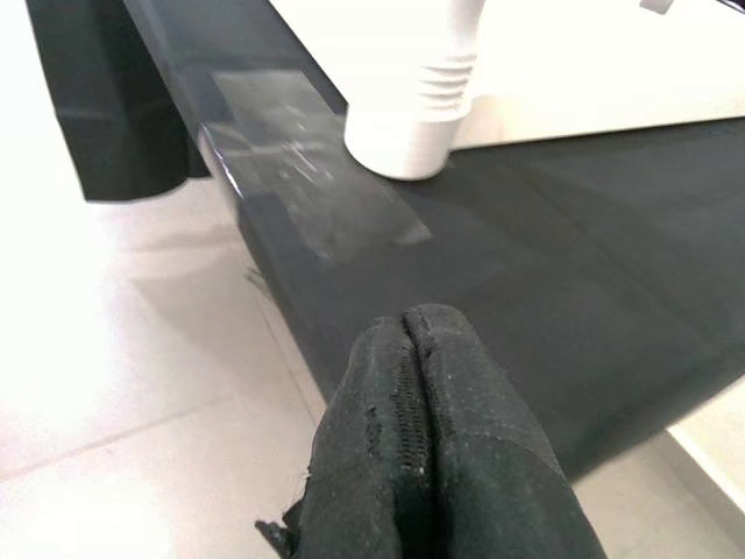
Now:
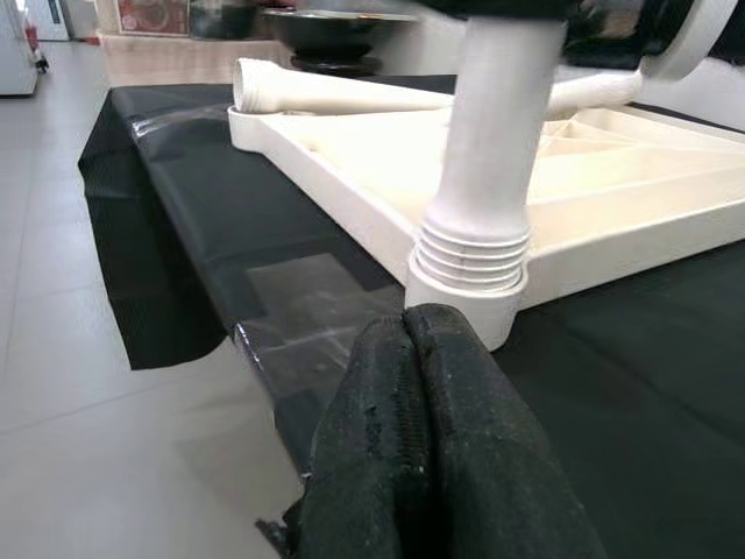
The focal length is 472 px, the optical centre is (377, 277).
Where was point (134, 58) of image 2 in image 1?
out of view
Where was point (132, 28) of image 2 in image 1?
out of view
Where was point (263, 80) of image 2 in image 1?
out of view
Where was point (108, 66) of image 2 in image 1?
out of view
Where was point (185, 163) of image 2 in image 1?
out of view
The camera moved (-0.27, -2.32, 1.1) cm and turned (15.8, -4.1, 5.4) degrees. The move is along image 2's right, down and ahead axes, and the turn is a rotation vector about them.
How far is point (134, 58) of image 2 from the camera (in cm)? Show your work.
Match in image 1: out of view, so can't triangulate
Depth by eye ≈ 121.8 cm
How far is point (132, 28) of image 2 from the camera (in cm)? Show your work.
Match in image 1: out of view, so can't triangulate
Depth by eye ≈ 115.4 cm
